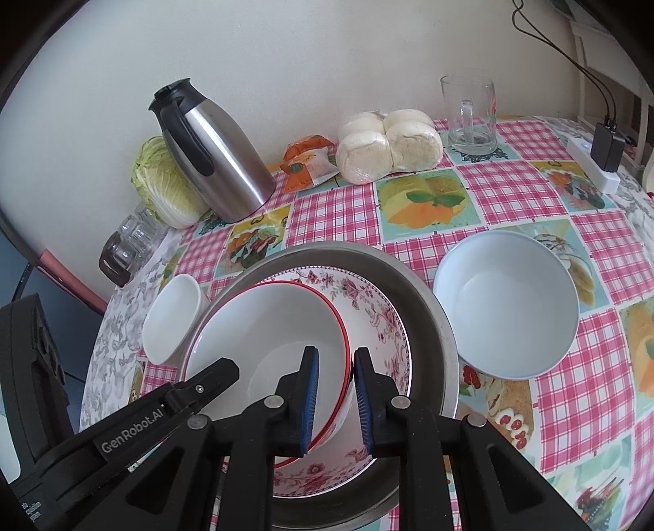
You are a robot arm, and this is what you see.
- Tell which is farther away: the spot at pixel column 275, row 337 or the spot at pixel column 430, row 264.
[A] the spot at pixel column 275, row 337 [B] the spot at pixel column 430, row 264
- B
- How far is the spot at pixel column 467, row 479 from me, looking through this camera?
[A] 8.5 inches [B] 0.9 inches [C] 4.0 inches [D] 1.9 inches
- D
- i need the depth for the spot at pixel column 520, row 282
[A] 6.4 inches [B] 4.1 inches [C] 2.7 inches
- A
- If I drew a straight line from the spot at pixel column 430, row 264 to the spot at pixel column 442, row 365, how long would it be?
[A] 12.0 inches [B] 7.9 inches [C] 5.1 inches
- C
